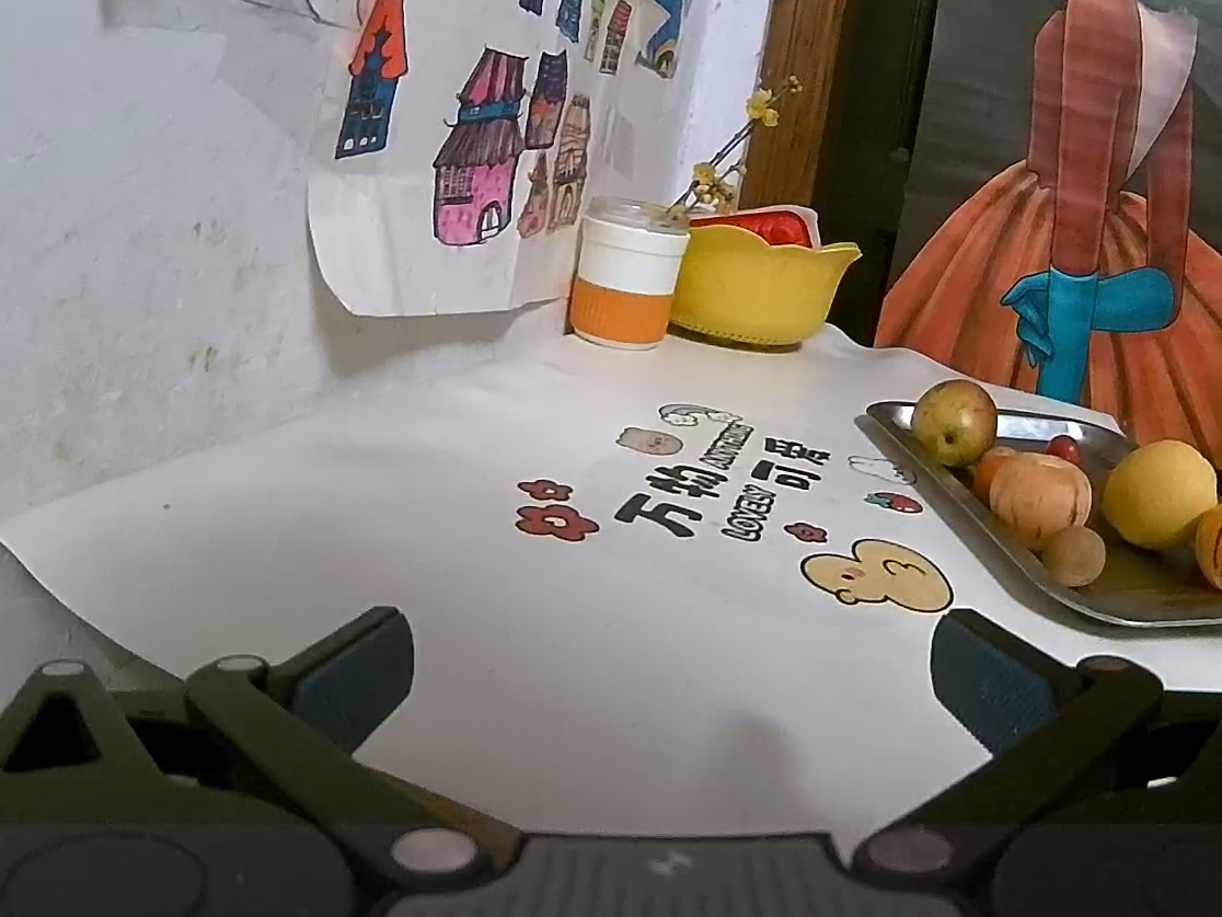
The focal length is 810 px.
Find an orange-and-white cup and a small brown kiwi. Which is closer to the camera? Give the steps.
Orange-and-white cup: pixel (624, 275), depth ≈ 60.4 cm
Small brown kiwi: pixel (1073, 554), depth ≈ 31.5 cm
Comparison: 31.5 < 60.4
Answer: small brown kiwi
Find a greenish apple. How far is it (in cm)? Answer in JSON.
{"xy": [953, 423], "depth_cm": 44.3}
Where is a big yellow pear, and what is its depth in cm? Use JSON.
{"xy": [1159, 492], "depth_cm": 35.0}
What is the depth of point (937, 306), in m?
1.042
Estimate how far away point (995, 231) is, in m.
1.000
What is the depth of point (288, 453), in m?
0.300
